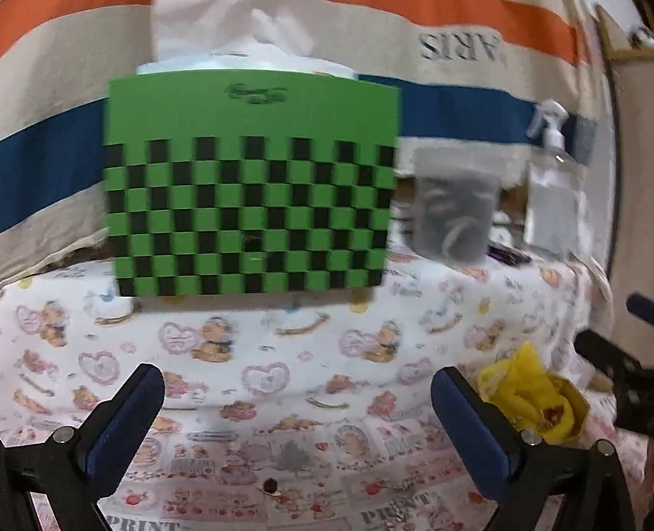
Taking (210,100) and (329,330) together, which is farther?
(329,330)

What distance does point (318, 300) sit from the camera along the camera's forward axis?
0.223 metres

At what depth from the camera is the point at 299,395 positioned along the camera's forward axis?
0.243 m

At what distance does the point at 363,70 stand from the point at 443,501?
382 mm

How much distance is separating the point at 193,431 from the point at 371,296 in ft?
0.618

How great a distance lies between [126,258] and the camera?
15.7 cm

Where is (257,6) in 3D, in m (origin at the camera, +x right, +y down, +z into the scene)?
(-0.047, -0.205, 0.184)

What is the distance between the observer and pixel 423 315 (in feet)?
0.840

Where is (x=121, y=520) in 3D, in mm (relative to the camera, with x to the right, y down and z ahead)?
(-130, 169, 123)

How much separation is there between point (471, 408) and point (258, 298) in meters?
0.159

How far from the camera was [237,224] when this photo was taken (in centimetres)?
17.2

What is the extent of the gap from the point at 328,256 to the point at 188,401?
156 millimetres

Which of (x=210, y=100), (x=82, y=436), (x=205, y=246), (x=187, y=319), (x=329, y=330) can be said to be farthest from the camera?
(x=329, y=330)

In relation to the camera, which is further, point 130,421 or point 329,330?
point 329,330

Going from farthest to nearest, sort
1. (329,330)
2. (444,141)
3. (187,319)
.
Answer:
(444,141) > (329,330) > (187,319)

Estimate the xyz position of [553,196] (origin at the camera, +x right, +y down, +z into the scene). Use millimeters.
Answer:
(301, -92, 333)

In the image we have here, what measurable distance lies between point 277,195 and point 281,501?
204 mm

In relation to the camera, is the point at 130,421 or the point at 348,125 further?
the point at 348,125

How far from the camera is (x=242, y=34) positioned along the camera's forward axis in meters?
0.197

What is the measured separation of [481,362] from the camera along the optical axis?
0.985ft

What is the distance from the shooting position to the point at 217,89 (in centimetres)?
14.4

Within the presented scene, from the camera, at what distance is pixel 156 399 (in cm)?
9.1

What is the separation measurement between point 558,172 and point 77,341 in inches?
21.31
